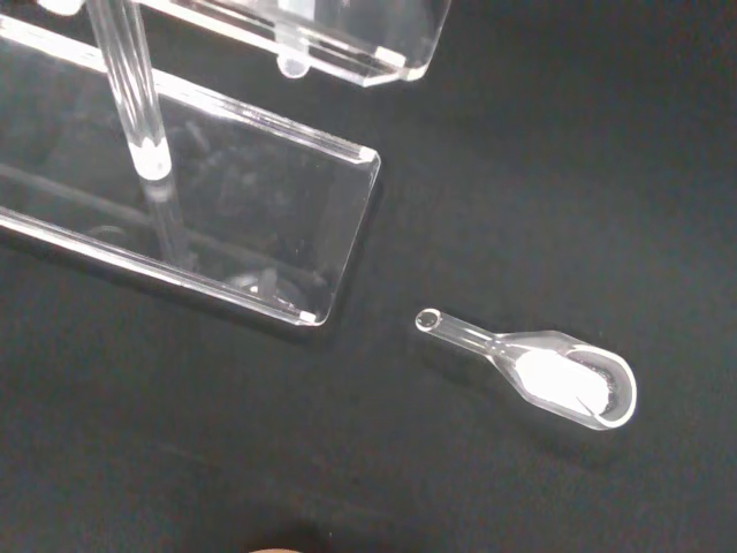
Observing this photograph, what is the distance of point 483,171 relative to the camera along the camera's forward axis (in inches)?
14.35

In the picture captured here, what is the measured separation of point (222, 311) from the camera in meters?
0.32

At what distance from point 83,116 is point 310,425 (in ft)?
0.59

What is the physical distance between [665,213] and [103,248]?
0.926 ft

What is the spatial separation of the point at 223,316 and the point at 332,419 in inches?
2.65

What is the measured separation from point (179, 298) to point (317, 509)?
0.11 m

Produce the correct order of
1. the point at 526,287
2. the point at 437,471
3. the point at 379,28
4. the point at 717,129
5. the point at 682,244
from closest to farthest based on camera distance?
1. the point at 379,28
2. the point at 437,471
3. the point at 526,287
4. the point at 682,244
5. the point at 717,129

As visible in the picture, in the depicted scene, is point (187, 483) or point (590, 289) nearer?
point (187, 483)

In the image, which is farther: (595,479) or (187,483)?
(595,479)

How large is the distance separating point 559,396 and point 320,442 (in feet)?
0.37

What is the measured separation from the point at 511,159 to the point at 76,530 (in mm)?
265

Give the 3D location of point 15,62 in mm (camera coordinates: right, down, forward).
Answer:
(-169, -102, 337)

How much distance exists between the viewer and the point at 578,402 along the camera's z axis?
32.9 centimetres

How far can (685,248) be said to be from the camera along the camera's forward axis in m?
0.37

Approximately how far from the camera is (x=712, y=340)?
35.6 centimetres

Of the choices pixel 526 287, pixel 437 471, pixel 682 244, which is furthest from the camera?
pixel 682 244

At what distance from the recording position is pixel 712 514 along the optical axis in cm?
32.8

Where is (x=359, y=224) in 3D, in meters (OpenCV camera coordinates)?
(-0.006, -0.026, 0.342)

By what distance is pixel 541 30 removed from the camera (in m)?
0.40

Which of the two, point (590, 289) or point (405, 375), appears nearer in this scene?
point (405, 375)

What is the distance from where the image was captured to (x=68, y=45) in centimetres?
34.4

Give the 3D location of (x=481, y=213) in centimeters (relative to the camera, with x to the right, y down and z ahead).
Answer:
(5.6, -3.2, 35.6)

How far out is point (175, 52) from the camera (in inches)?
13.99
